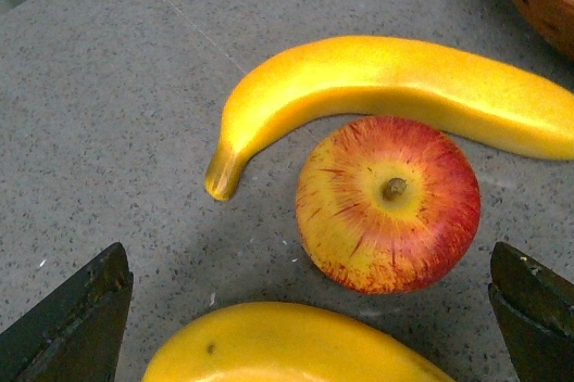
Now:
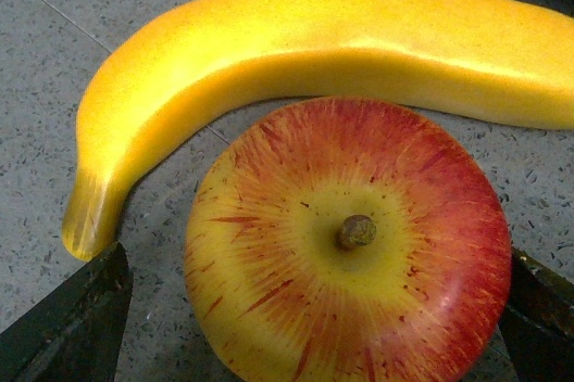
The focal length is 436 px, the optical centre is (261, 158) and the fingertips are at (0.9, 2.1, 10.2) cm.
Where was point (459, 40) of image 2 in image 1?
[477, 91]
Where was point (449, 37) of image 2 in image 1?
[470, 88]
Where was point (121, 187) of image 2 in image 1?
[244, 157]
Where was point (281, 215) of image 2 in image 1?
[356, 172]
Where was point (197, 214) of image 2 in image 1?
[310, 167]
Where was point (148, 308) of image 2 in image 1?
[251, 235]
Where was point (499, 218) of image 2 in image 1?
[474, 191]
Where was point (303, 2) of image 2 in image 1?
[379, 54]
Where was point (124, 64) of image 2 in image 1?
[259, 79]
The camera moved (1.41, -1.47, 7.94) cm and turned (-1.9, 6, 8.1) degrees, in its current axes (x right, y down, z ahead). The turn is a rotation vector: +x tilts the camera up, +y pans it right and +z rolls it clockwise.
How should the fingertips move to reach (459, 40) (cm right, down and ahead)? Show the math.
Match in image 1: (477, 91)
Lens distortion: small
With the camera's turn undone = (477, 91) rotated by (1.9, -6, -8.1) degrees = (412, 54)
Disparity in x = 412 − 459 = -47 px
Pixels from centre = 412 − 261 = 151 px
Depth = (focal length × move right − pixels from centre × move ahead) / disparity = (436 × 1.41 − 151 × 7.94) / (-47) = (614.76 − 1198.94) / (-47) = -584.18 / (-47) = 12.4 cm
Right of the camera = (x − centre x) × depth / focal length = (459 − 261) × 12.4 / 436 = 5.6 cm
Down from the camera = (y − centre y) × depth / focal length = (40 − 158) × 12.4 / 436 = -3.4 cm
Offset = (right, down, depth) − fingertips = (5.6, -3.4, 12.4) − (0.9, 2.1, 10.2) = (4.7, -5.5, 2.2) cm
If I closed now, would that point be between the fingertips? no
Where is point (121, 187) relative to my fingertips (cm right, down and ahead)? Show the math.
Match in image 1: (244, 157)
Lens distortion: small
With the camera's turn undone = (244, 157) rotated by (1.9, -6, -8.1) degrees = (197, 148)
Disparity in x = 197 − 121 = 76 px
Pixels from centre = 197 − 261 = -64 px
Depth = (focal length × move right − pixels from centre × move ahead) / disparity = (436 × 1.41 − (-64) × 7.94) / 76 = (614.76 − (-508.16)) / 76 = 1122.92 / 76 = 14.8 cm
Right of the camera = (x − centre x) × depth / focal length = (121 − 261) × 14.8 / 436 = -4.8 cm
Down from the camera = (y − centre y) × depth / focal length = (187 − 158) × 14.8 / 436 = 1.0 cm
Offset = (right, down, depth) − fingertips = (-4.8, 1.0, 14.8) − (0.9, 2.1, 10.2) = (-5.7, -1.1, 4.6) cm
If I closed now, would that point be between the fingertips? no
